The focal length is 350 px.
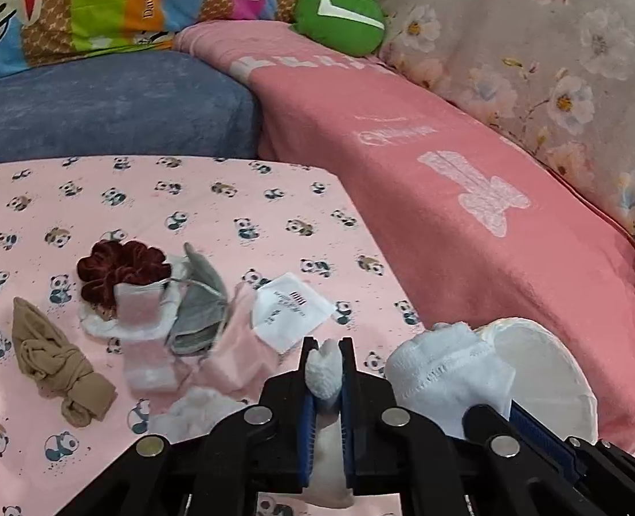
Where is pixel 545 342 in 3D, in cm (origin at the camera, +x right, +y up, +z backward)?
(33.9, -12.7, -43.7)

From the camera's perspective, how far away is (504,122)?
974 mm

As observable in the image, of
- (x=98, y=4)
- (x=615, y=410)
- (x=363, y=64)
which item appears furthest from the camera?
(x=363, y=64)

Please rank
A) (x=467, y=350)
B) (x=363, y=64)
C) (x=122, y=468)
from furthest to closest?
(x=363, y=64) > (x=467, y=350) > (x=122, y=468)

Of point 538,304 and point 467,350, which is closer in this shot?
point 467,350

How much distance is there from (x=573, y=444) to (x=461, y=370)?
0.071 metres

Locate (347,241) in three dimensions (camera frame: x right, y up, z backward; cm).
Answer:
(3.8, 2.1, -45.9)

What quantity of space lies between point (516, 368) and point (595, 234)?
21.06 inches

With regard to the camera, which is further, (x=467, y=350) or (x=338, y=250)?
(x=338, y=250)

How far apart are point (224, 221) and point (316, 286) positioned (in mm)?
136

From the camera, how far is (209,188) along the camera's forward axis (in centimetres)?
44.7

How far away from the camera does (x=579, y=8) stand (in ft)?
1.971

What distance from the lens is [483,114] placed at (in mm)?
1011

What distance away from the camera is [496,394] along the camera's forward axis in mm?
135

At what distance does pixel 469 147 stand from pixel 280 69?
49.5 centimetres

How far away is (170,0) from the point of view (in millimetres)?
709

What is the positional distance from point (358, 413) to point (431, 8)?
50.18 inches

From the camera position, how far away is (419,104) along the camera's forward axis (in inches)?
35.27

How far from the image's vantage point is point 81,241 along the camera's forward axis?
0.323m

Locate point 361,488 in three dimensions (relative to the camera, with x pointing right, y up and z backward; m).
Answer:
(0.010, -0.054, -0.070)

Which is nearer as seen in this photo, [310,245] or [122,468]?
[122,468]

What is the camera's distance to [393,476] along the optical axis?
6.7 cm

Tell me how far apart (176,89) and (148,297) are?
60.2 centimetres
